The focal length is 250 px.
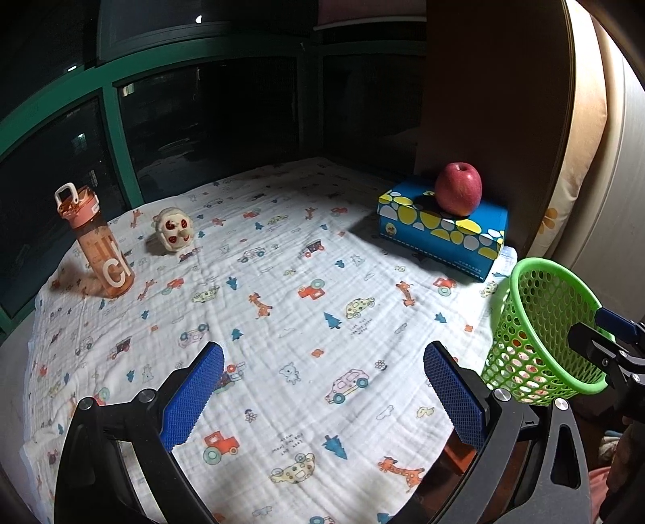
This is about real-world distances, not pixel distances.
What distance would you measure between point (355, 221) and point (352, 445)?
16.13 inches

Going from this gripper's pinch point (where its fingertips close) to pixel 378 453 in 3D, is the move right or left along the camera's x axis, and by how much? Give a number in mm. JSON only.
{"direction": "right", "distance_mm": 56}

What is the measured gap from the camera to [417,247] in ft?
1.36

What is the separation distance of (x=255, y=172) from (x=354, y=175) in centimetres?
30.3

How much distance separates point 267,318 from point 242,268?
0.397 feet

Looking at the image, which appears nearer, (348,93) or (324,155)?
(348,93)

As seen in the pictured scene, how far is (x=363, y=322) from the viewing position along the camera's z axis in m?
0.32

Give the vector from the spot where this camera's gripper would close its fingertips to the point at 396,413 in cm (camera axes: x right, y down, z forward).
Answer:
(7.8, 11.1, 9.1)

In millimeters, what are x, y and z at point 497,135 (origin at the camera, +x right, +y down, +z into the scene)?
(325, -258, 320)

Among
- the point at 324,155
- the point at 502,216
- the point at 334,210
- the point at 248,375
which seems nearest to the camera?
the point at 248,375

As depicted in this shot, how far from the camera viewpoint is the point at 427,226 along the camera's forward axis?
14.47 inches

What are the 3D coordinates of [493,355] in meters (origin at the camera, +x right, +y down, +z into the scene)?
(0.270, 0.128, 0.309)

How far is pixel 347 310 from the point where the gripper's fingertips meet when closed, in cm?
20.8

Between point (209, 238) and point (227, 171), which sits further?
point (227, 171)

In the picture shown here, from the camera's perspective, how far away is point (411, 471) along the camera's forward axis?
171mm

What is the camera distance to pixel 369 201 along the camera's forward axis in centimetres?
56.9

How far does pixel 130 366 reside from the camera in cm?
25.8

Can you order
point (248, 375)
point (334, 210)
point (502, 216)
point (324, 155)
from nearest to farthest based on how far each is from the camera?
point (248, 375) → point (502, 216) → point (334, 210) → point (324, 155)

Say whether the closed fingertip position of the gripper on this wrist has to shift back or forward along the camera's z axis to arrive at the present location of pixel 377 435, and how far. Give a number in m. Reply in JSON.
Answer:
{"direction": "forward", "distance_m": 0.075}

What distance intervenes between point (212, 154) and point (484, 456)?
0.77 m

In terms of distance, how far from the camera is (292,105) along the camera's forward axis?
2.262 ft

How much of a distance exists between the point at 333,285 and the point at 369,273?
0.06 meters

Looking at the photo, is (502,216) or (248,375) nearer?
(248,375)

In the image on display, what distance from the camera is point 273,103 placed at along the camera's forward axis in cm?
64.0

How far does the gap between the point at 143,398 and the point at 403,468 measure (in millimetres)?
232

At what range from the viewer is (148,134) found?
43.6cm

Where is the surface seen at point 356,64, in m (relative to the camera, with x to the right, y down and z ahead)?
(0.105, -0.631, 0.542)
